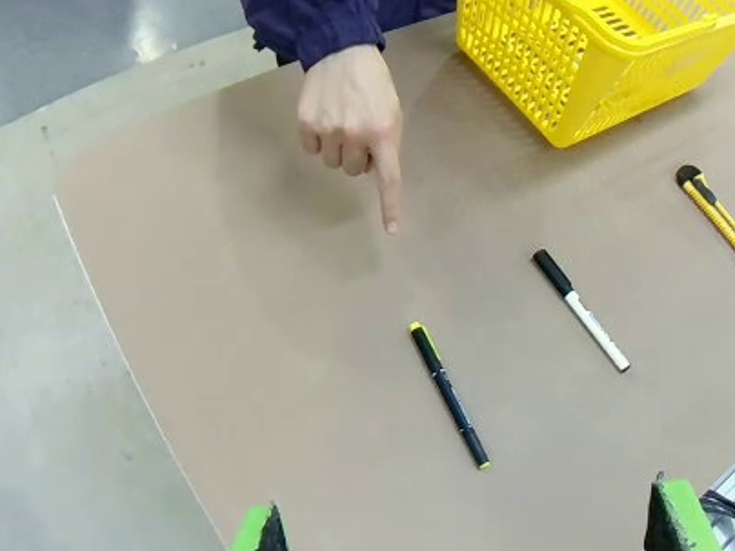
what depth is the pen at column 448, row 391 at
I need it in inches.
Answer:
20.7
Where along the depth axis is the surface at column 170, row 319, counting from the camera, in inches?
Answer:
21.3
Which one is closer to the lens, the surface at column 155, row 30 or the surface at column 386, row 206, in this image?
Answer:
surface at column 386, row 206
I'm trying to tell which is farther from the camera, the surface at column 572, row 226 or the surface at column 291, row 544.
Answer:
surface at column 572, row 226
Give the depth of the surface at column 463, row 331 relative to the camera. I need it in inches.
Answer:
22.1
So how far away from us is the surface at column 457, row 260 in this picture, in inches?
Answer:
23.4
